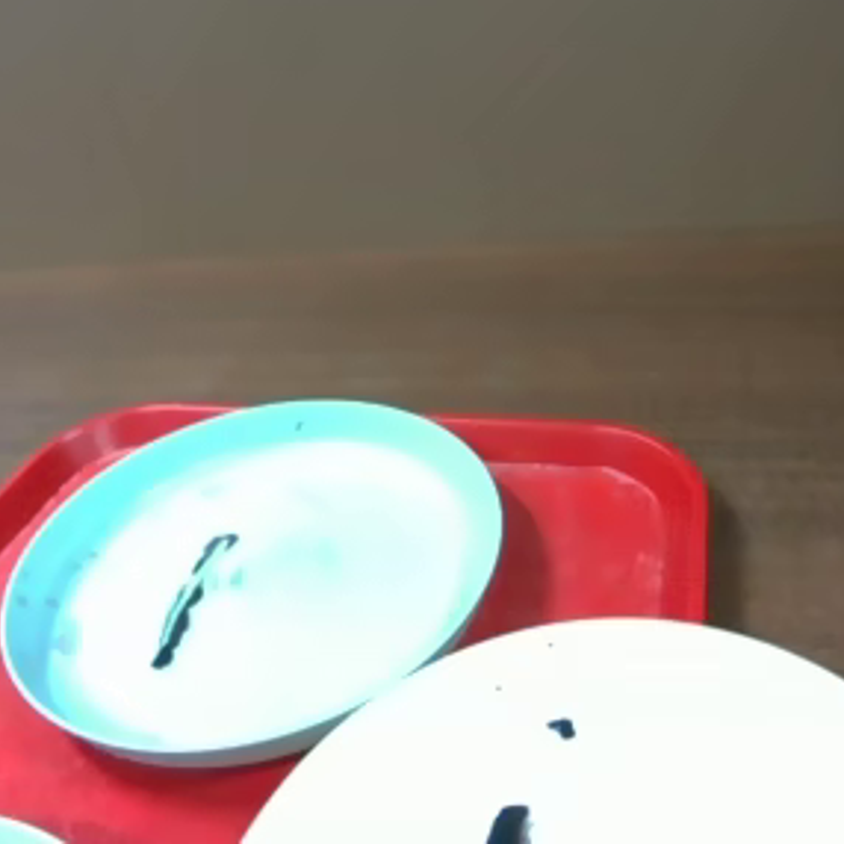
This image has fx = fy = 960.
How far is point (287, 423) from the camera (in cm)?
44.0
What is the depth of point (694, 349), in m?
0.487
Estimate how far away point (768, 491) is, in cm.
38.3
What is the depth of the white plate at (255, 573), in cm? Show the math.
Physical size ≈ 18.6 cm
Edges: (49, 717), (454, 435)
Size in the image = √((454 - 49)² + (717 - 435)²) = 494 px
Depth = focal length · physical size / size in the image = 960 · 18.6 / 494 = 36.1 cm
